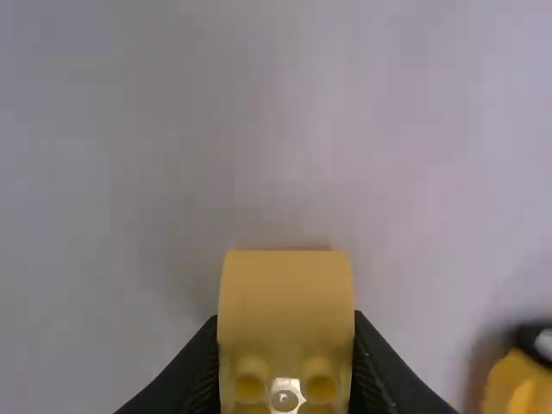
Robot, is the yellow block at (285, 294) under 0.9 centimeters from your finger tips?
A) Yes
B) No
B
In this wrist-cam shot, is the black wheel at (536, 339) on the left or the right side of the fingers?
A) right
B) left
A
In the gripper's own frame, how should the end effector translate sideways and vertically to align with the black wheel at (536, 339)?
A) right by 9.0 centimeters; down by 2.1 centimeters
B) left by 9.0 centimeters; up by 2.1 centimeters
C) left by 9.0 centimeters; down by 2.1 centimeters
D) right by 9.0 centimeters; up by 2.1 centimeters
A
